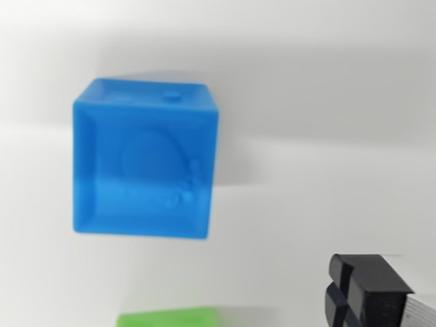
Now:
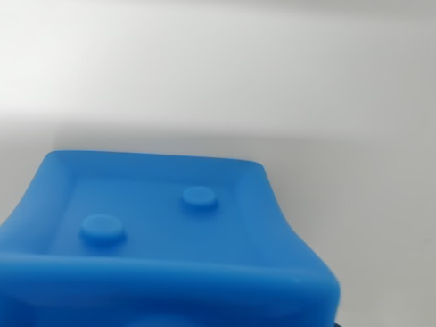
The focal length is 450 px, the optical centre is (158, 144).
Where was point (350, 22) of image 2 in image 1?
[245, 10]
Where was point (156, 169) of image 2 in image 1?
[148, 84]
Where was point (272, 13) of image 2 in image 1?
[205, 6]
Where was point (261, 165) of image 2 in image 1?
[206, 85]
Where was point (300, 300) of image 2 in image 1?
[205, 123]
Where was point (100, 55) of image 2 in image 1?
[118, 28]
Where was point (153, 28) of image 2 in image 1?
[146, 13]
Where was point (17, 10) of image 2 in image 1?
[77, 5]
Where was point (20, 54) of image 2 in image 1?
[78, 28]
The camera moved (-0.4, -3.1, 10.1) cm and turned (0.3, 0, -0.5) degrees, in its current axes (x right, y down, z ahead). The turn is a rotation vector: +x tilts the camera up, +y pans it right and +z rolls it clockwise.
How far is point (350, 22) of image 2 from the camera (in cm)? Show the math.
In image 1: (245, 10)
Lens distortion: small
Without the rotation = (245, 10) rotated by (-0.3, 0, 0.5) degrees = (246, 13)
Parallax in x = 246 - 350 = -104 px
Pixels from centre = 246 - 158 = 88 px
Depth = (focal length * move right - pixels from centre * move ahead) / parallax = (450 * (-0.4) - 88 * 10.1) / (-104) = (-180 - 888.8) / (-104) = -1068.8 / (-104) = 10.3 cm
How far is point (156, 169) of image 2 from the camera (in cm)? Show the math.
In image 1: (148, 84)
Lens distortion: small
Without the rotation = (148, 84) rotated by (-0.3, 0, 0.5) degrees = (149, 86)
Parallax in y = 86 - 169 = -83 px
Pixels from centre = 86 - 144 = -58 px
Depth = (focal length * move down - pixels from centre * move ahead) / parallax = (450 * (-3.1) - (-58) * 10.1) / (-83) = (-1395 - (-585.8)) / (-83) = -809.2 / (-83) = 9.7 cm
